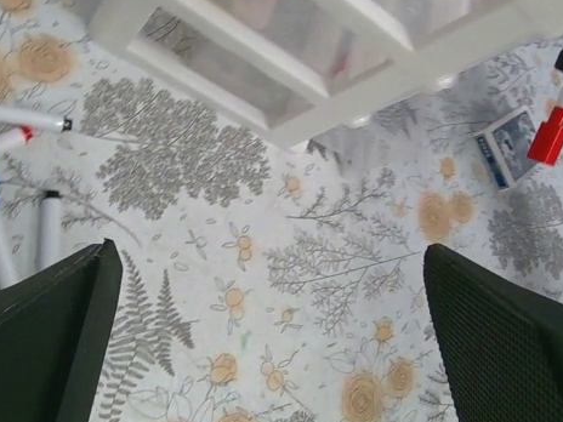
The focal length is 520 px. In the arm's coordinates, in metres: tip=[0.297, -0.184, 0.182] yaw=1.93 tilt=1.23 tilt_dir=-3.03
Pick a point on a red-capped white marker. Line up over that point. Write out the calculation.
Red-capped white marker: pixel (551, 136)
Spot straight below the gripper: (95, 288)
Offset right in the picture ≈ 0.207 m
Offset up in the picture ≈ 0.086 m
Picture right, in the arm's axes = (cos(yaw), sin(yaw)) = (cos(1.93), sin(1.93)) = (-0.352, 0.936)
Picture up, in the arm's axes = (-sin(yaw), cos(yaw)) = (-0.936, -0.352)
Move = offset right · picture right + offset up · picture up = 0.207 · (-0.352, 0.936) + 0.086 · (-0.936, -0.352) = (-0.153, 0.163) m
New position = tip + move = (0.297, -0.184) + (-0.153, 0.163) = (0.144, -0.021) m
Distance to move = √((-0.153)² + 0.163²) = 0.224 m
Lined up to begin with (within 0.02 m)? 0.224 ≥ 0.02, so no
